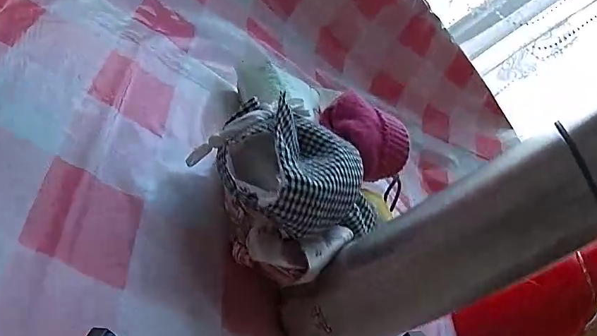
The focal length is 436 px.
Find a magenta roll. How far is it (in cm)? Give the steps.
Location: (368, 133)
Opposite edges: (340, 94), (399, 172)
Span in pixels = √((399 − 340)² + (172 − 94)²) = 98 px
Physical span ≈ 8.0 cm
Distance from the camera = focal length × physical span / span in pixels = 436 × 8.0 / 98 = 35.6 cm
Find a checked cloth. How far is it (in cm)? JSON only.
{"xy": [299, 176], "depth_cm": 21.1}
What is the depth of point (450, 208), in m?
0.196
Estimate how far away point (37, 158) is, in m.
0.196
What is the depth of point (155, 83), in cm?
29.0
